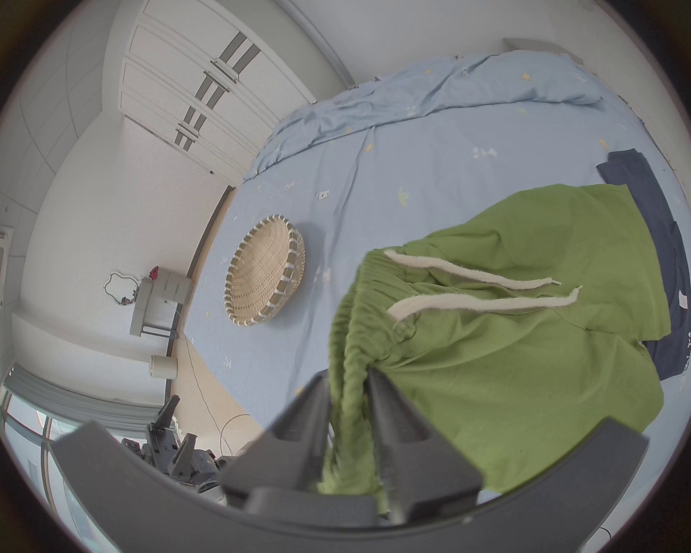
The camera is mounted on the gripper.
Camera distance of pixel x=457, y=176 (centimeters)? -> 29.8 centimeters.
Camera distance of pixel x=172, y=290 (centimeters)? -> 241.0 centimeters.
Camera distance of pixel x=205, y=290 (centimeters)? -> 75.5 centimeters.
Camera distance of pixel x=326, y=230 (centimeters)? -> 42.1 centimeters.
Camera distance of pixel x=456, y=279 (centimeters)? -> 18.6 centimeters.
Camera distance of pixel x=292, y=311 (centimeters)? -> 39.2 centimeters.
